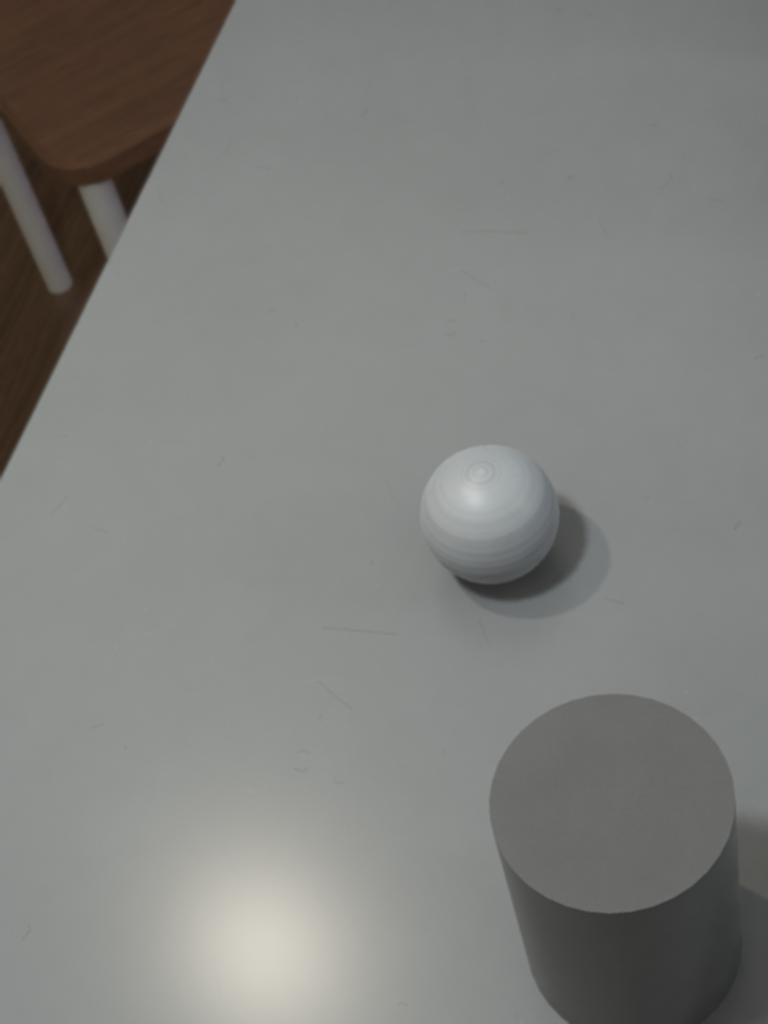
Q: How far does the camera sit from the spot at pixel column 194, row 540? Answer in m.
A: Around 0.612 m.
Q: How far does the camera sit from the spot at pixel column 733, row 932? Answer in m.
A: Around 0.468 m.
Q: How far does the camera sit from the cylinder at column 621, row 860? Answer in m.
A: Around 0.429 m.
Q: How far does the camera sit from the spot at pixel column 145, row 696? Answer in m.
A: Around 0.578 m.
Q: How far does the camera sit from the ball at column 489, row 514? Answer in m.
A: Around 0.549 m.
